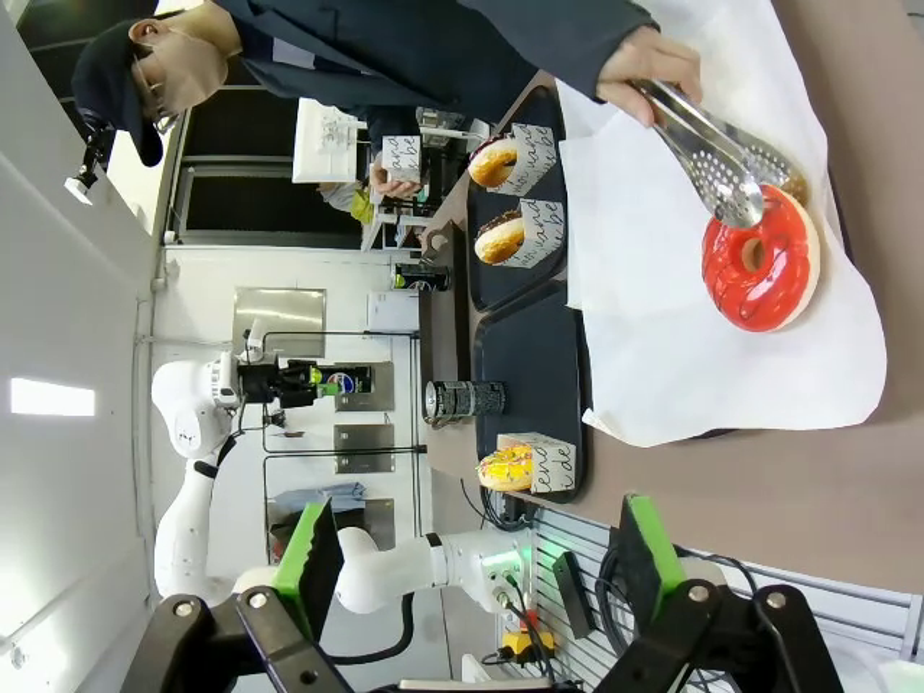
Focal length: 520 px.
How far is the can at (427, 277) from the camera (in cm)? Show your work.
Real size ≈ 11.5 cm
Opposite edges: (391, 276), (449, 279)
Size in the image = √((449 − 391)² + (279 − 276)²) = 58 px
Depth = focal length × real size / size in the image = 520 × 11.5 / 58 = 103.1 cm
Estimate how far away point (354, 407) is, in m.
3.55
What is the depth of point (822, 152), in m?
0.24
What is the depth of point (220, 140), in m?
3.51
